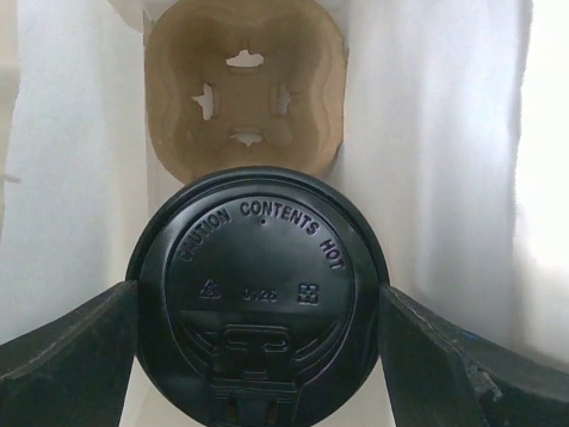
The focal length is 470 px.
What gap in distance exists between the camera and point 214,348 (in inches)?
5.52

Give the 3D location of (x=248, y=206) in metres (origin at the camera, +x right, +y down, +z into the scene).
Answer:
(-0.011, -0.002, 0.144)

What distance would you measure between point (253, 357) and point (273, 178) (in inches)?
2.17

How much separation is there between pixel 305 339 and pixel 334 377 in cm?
1.4

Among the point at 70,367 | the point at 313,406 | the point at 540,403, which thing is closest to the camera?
the point at 540,403

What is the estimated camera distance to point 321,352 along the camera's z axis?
0.458 feet

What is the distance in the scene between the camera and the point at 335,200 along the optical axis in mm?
145

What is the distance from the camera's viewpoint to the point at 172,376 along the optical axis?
14.0 cm

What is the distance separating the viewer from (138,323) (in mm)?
140

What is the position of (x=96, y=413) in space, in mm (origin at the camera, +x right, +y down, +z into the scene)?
(-44, 47, 105)

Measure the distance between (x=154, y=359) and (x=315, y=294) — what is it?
2.11 inches

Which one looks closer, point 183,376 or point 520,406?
point 520,406

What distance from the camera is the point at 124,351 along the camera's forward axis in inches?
5.01

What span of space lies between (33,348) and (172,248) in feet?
0.194

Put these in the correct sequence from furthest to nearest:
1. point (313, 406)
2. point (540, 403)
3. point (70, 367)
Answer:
point (313, 406)
point (70, 367)
point (540, 403)

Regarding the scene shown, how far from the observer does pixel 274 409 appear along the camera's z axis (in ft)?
0.456

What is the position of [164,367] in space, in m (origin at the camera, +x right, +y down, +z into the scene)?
(-0.037, 0.048, 0.140)

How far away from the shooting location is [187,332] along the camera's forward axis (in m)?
0.140

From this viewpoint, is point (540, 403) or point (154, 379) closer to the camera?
point (540, 403)

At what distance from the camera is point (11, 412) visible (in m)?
0.070

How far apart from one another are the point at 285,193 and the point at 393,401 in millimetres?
67

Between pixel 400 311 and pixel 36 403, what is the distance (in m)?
0.086
